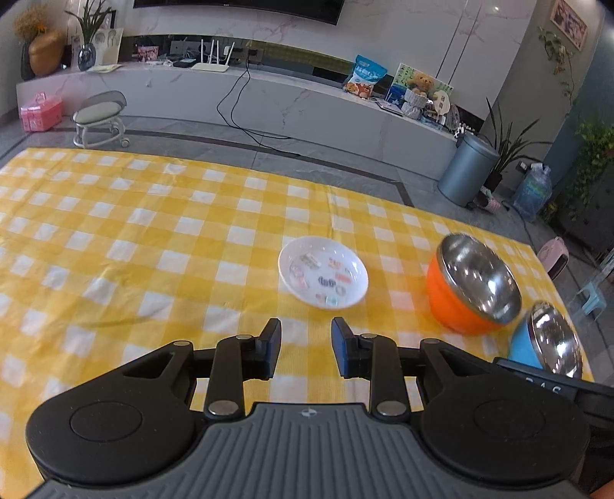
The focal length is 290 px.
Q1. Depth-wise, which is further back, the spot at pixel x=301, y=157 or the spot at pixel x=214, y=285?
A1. Depth comparison of the spot at pixel x=301, y=157 and the spot at pixel x=214, y=285: the farther is the spot at pixel x=301, y=157.

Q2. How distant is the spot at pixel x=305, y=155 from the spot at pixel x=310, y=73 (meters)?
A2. The spot at pixel x=310, y=73 and the spot at pixel x=305, y=155 are 0.55 metres apart.

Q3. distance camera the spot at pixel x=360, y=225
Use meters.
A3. The z-distance from the camera to the spot at pixel x=360, y=225 is 0.38 metres.

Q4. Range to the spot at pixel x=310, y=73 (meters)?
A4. The spot at pixel x=310, y=73 lies at roughly 1.40 metres from the camera.

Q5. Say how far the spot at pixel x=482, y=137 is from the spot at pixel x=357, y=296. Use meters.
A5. Straight-line distance, the spot at pixel x=482, y=137 to the spot at pixel x=357, y=296: 1.92 metres.

